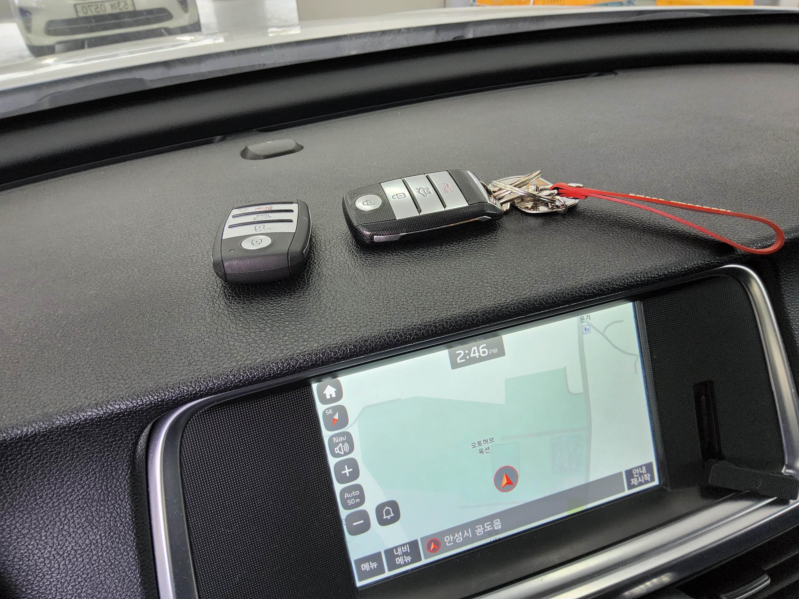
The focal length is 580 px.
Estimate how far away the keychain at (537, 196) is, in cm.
30.3
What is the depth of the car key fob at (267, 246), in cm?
27.9
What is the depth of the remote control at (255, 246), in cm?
27.9
